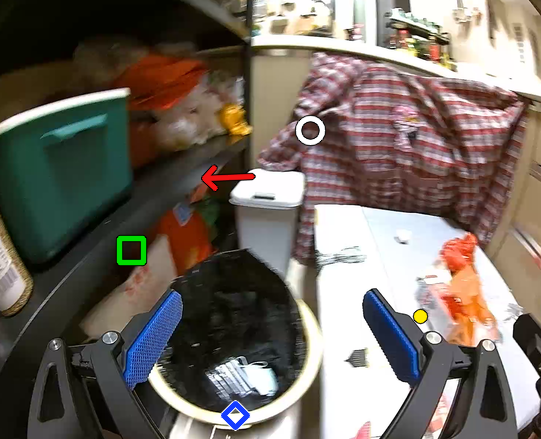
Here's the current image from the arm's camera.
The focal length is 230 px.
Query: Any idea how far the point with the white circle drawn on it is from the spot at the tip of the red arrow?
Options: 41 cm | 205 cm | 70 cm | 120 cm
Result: 41 cm
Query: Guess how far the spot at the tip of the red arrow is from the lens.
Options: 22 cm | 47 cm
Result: 47 cm
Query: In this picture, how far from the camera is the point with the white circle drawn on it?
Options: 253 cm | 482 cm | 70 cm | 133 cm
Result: 70 cm
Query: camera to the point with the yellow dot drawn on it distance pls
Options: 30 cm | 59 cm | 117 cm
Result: 30 cm
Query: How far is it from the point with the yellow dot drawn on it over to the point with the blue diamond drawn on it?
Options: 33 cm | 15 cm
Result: 33 cm
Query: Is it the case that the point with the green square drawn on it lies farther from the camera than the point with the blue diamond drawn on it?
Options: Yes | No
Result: Yes
